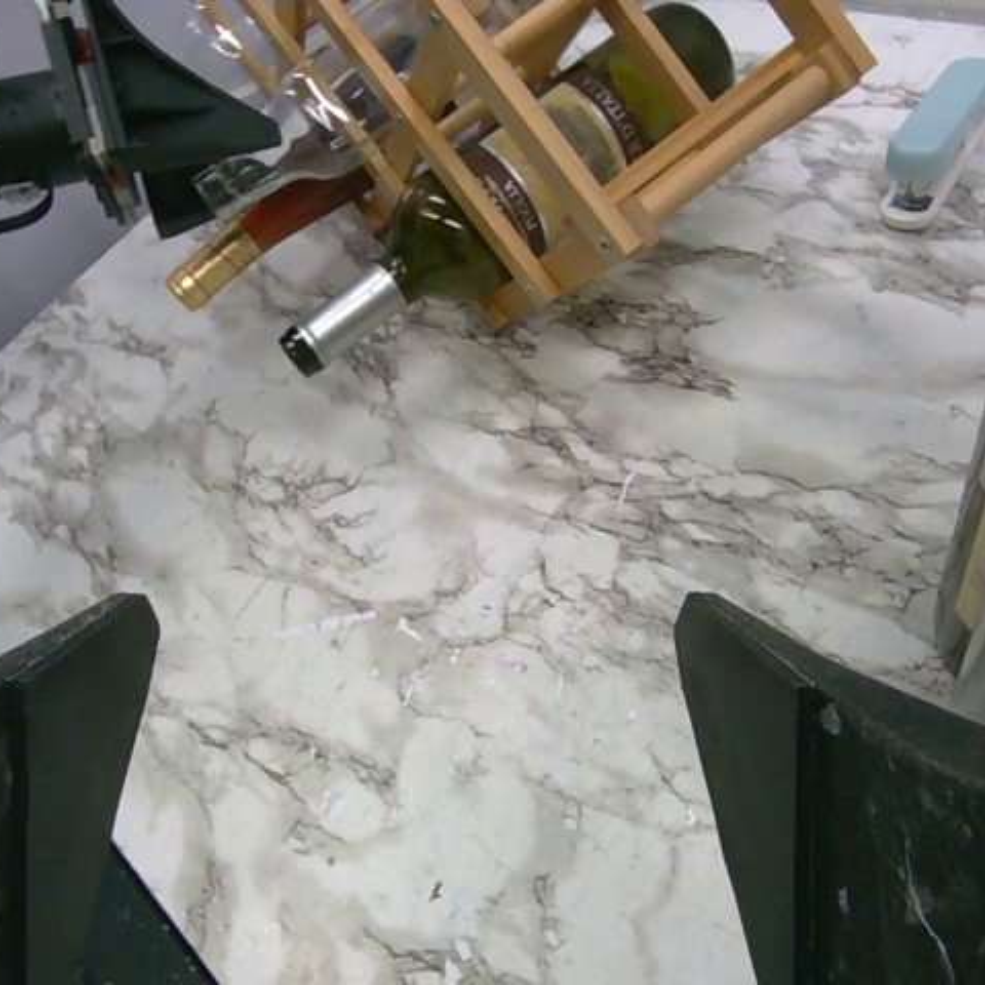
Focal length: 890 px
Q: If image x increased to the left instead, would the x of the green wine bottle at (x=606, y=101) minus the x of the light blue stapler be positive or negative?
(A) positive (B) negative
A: A
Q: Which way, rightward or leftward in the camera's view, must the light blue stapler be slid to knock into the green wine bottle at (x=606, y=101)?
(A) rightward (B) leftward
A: B
